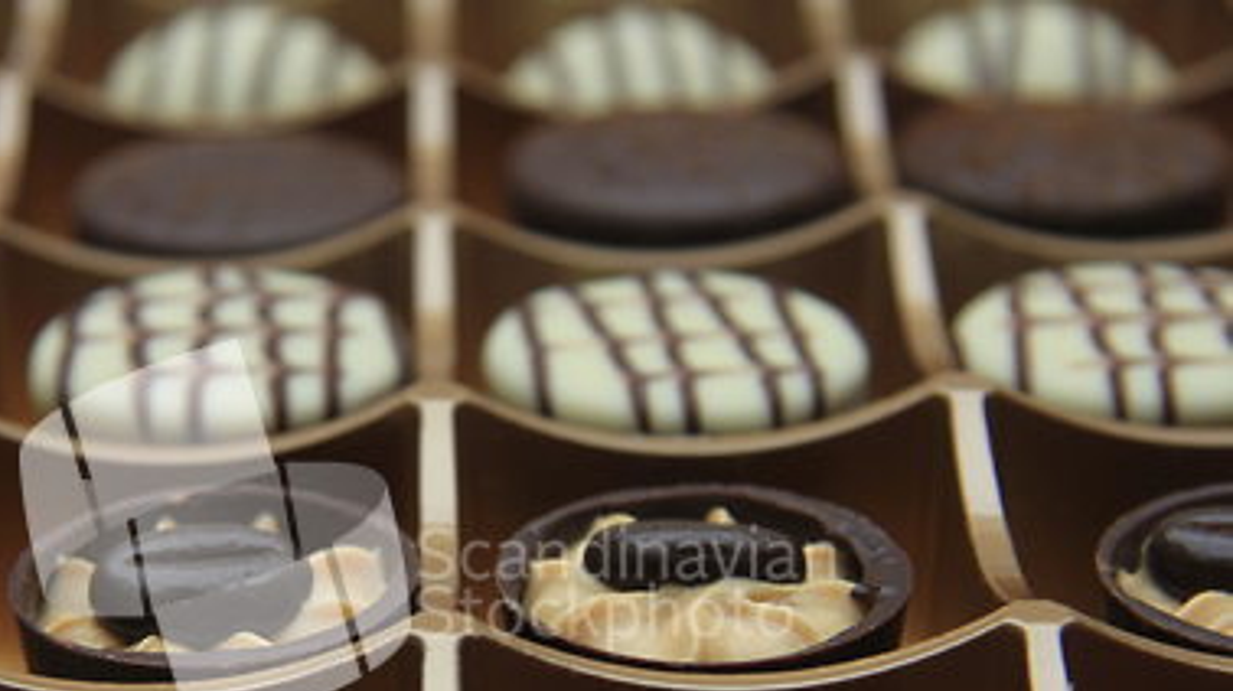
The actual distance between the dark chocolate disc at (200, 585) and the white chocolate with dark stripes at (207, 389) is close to 3.2 cm.
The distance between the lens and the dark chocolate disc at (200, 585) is 18.9 cm.
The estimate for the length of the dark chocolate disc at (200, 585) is 1.6 cm.
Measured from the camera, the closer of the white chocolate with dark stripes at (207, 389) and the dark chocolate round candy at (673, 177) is the white chocolate with dark stripes.
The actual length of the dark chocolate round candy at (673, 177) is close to 3.1 cm.
